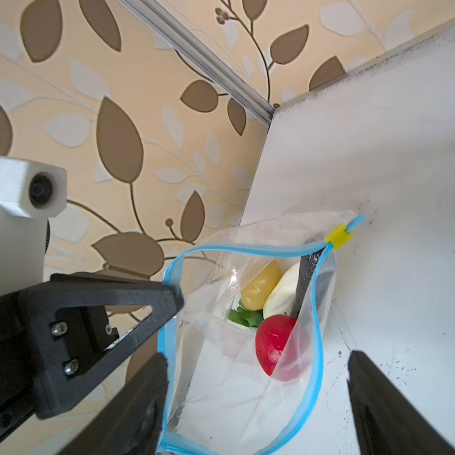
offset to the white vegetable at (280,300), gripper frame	right 3.3 cm, down 15.2 cm and forward 19.5 cm
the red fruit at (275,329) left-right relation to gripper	right
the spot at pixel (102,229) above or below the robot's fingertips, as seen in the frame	above
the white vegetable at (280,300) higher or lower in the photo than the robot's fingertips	higher
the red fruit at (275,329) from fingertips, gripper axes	right 2.2 cm, down 14.3 cm and forward 14.3 cm
